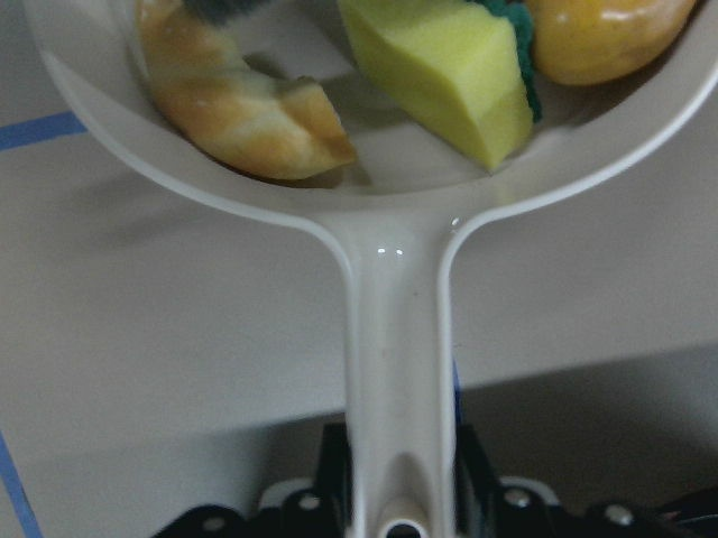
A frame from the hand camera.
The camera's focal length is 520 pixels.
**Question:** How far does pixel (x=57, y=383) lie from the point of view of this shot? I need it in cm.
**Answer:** The distance between the lens and pixel (x=57, y=383) is 26.0 cm.

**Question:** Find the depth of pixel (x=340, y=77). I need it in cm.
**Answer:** The distance from the camera to pixel (x=340, y=77) is 20.0 cm.

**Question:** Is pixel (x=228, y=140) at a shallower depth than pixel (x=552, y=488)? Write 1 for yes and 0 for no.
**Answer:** 1

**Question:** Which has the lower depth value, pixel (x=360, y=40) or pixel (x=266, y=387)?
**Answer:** Out of pixel (x=360, y=40) and pixel (x=266, y=387), closest to the camera is pixel (x=360, y=40).

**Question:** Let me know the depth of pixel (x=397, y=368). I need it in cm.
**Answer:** From the lens, pixel (x=397, y=368) is about 14.2 cm away.

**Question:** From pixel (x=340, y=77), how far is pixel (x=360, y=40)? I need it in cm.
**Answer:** The vector from pixel (x=340, y=77) to pixel (x=360, y=40) has a length of 2.1 cm.

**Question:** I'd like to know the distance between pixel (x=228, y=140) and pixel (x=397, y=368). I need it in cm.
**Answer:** Pixel (x=228, y=140) and pixel (x=397, y=368) sit about 9.4 cm from each other.

